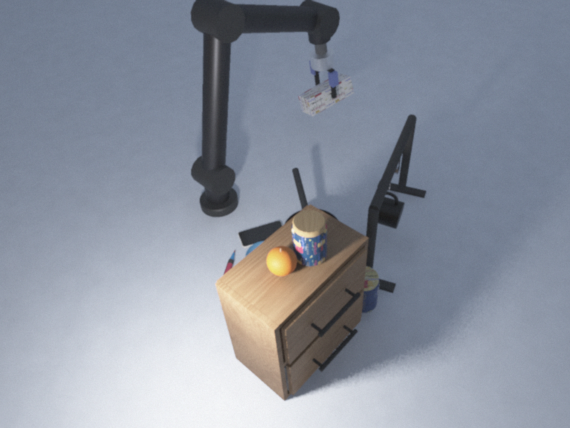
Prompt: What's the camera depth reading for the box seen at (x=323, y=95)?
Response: Close to 6 feet.

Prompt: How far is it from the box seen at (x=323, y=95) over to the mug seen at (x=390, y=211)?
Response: Roughly 2 feet.

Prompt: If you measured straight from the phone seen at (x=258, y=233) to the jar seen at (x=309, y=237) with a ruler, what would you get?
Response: Around 2 feet, point to point.

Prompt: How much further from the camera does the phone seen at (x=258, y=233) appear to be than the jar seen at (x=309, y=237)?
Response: 2 feet farther.

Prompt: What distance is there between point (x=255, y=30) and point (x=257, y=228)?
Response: Around 2 feet.

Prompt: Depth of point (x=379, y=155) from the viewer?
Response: I'd say 6 feet.

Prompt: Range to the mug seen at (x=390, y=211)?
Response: That's 5 feet.

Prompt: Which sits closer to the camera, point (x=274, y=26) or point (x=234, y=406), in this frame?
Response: Point (x=234, y=406) is nearer.

